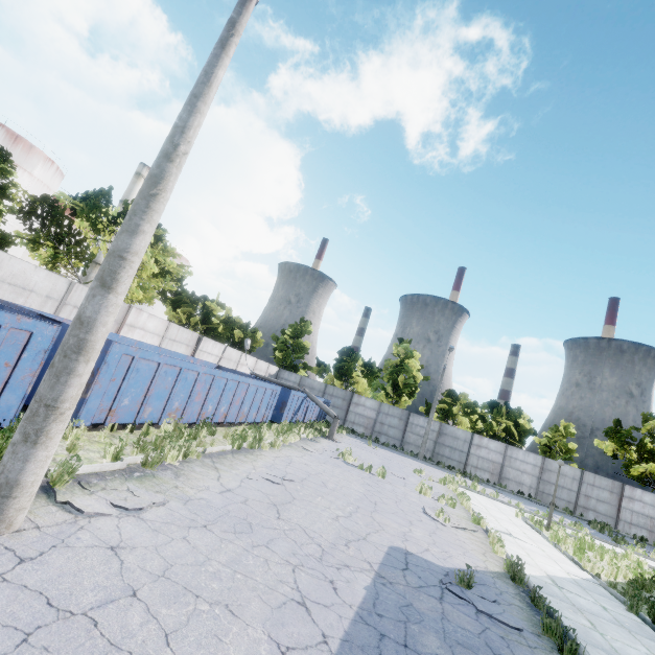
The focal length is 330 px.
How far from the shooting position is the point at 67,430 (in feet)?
24.0

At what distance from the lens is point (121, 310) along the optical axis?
52.4 ft

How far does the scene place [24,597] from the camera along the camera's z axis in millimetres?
3212

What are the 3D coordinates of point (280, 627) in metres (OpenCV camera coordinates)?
(-0.56, 3.60, 3.97)

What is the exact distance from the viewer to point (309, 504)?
28.1ft

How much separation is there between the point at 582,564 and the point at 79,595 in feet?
47.2

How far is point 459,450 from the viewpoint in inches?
1200

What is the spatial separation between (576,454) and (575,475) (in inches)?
240

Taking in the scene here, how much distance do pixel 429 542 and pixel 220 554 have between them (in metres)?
6.14

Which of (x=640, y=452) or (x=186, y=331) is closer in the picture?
(x=186, y=331)

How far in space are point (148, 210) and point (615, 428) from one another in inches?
1644

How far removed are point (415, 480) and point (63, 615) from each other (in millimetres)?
17309

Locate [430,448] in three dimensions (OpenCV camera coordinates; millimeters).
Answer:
(9575, 11289, 30941)

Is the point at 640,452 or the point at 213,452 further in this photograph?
the point at 640,452

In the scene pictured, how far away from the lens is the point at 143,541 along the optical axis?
15.4 feet

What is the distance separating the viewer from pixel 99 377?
7.94 meters

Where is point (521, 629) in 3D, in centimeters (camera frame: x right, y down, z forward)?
(331, 515, 567)

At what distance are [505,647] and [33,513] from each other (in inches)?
284

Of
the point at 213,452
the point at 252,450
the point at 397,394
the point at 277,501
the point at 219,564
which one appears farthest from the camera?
the point at 397,394

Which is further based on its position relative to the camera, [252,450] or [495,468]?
[495,468]

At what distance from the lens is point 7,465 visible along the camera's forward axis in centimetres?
396

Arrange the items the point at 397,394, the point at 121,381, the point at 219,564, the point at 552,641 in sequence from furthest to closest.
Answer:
the point at 397,394 > the point at 121,381 > the point at 552,641 > the point at 219,564

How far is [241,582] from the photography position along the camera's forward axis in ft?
14.9
